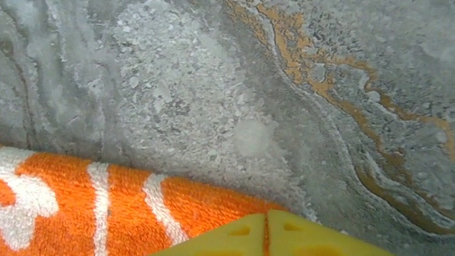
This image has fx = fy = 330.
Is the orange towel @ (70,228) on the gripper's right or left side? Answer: Left
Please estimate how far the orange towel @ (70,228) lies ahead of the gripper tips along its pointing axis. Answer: 0.021 m
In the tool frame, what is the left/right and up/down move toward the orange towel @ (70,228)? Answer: 0.074 m left; 0.022 m down
